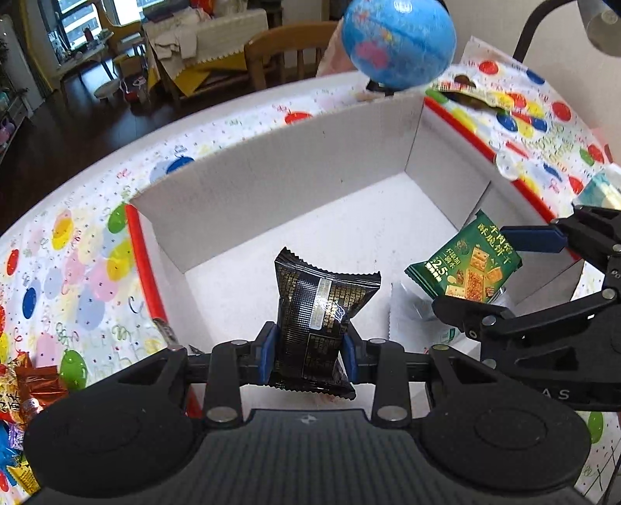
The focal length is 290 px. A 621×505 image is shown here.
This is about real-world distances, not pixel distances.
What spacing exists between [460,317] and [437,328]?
69 millimetres

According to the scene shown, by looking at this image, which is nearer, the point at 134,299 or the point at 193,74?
the point at 134,299

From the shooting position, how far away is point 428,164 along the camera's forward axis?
0.280 meters

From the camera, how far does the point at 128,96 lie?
68.25 inches

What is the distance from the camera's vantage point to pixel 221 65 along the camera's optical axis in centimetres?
145.2

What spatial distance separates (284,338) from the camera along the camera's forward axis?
0.136 m

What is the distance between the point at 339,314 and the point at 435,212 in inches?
8.57

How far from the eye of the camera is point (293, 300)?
0.137 meters

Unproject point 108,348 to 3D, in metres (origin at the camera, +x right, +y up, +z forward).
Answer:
(-0.192, -0.086, 0.223)

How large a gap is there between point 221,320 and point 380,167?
0.723ft

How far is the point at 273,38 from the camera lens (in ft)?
1.835

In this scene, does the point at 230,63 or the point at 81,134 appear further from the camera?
the point at 81,134

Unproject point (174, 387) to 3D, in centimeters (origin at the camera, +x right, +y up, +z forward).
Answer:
(-3.8, -3.7, 7.1)

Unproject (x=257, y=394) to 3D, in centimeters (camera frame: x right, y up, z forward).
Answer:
(-4.0, -10.7, 20.9)

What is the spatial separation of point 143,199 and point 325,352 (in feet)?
0.510

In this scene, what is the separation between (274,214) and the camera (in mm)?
267

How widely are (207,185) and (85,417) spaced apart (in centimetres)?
18.1

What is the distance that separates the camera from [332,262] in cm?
26.5

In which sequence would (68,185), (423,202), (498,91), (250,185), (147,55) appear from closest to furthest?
(250,185) → (423,202) → (68,185) → (498,91) → (147,55)

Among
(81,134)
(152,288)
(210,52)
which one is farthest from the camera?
(81,134)

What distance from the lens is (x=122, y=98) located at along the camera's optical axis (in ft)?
6.205

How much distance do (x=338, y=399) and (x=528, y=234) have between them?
0.183m

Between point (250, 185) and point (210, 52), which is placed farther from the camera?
point (210, 52)
